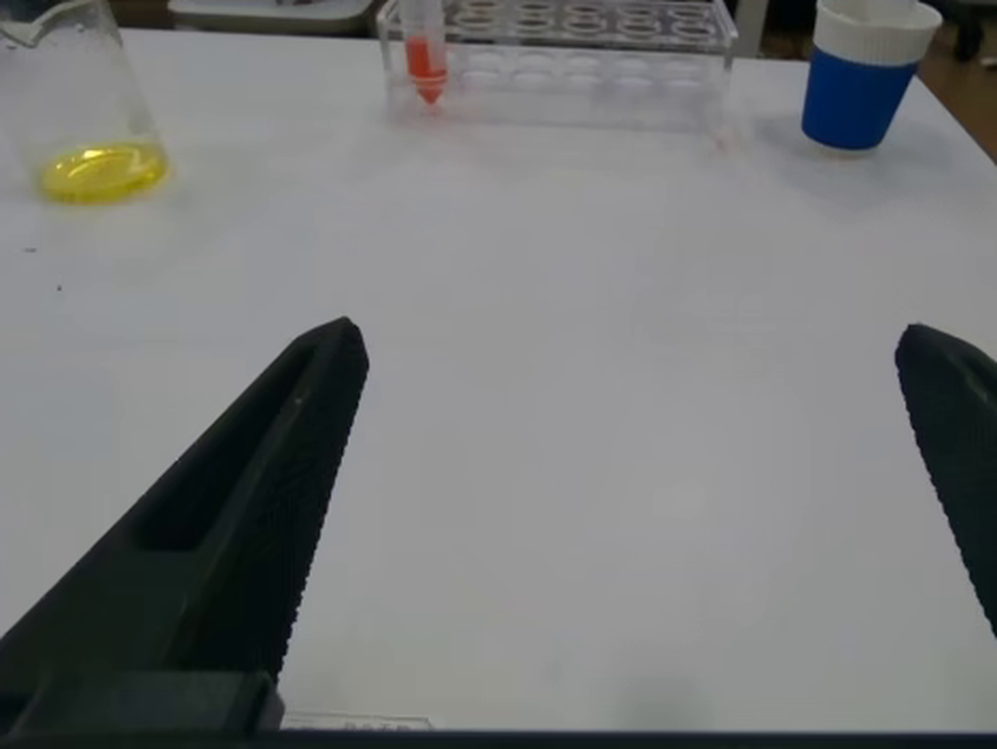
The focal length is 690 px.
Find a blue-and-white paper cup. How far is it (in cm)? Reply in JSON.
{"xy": [870, 47], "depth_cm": 43.5}
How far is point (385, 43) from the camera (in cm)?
47.7
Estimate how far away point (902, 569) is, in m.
0.257
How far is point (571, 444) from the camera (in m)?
0.293
